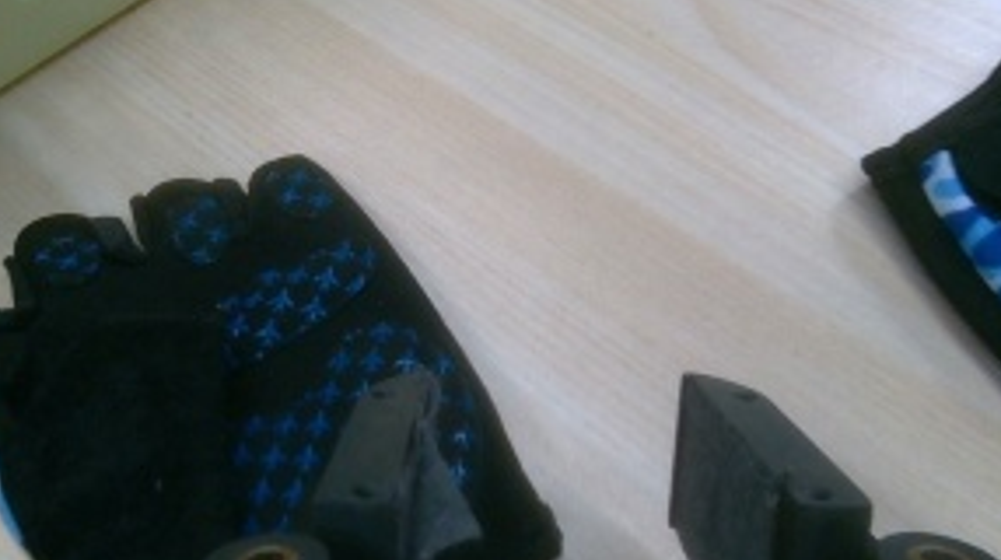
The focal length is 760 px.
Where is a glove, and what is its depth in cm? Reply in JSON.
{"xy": [155, 390], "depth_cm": 13.4}
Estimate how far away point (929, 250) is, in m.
0.152
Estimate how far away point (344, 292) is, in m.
0.146
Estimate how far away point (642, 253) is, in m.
0.160
